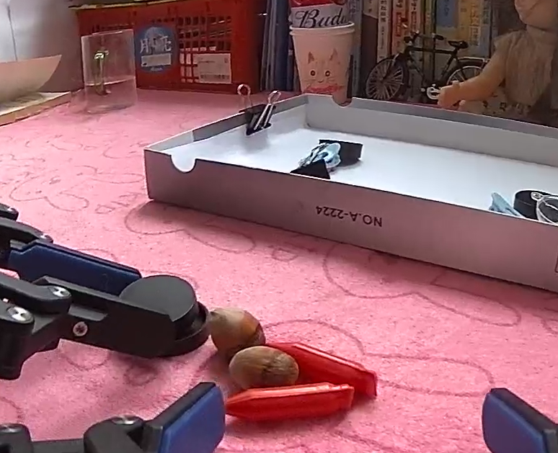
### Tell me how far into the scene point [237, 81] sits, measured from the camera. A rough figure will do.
72 cm

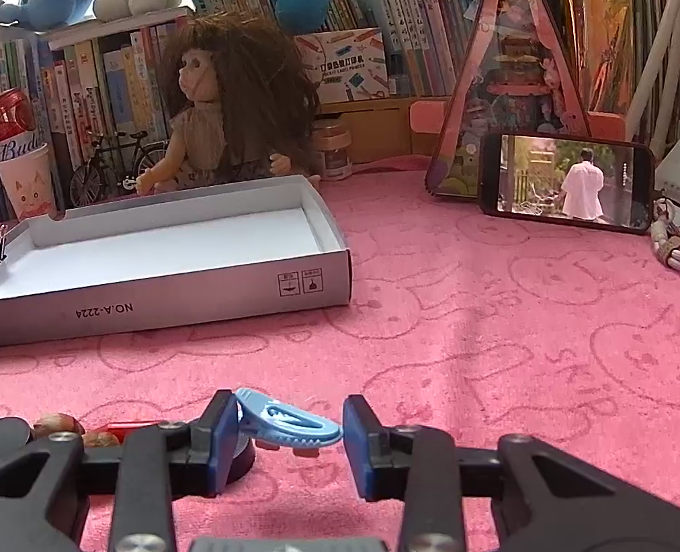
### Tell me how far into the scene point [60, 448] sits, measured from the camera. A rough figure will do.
8 cm

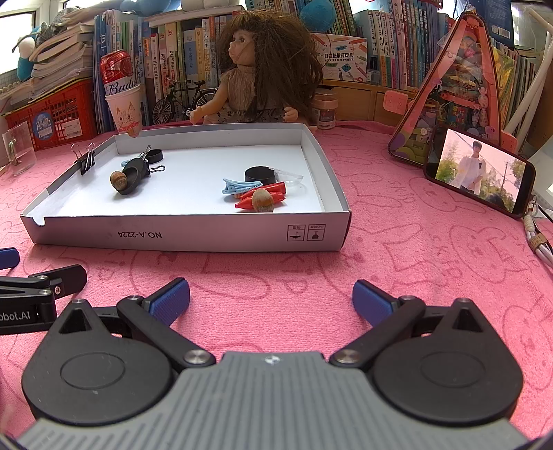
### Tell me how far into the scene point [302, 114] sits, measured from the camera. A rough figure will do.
38 cm

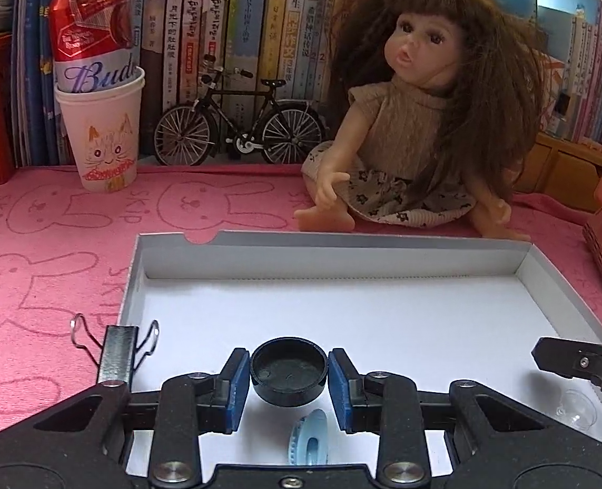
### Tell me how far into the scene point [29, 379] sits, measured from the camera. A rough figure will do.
16 cm

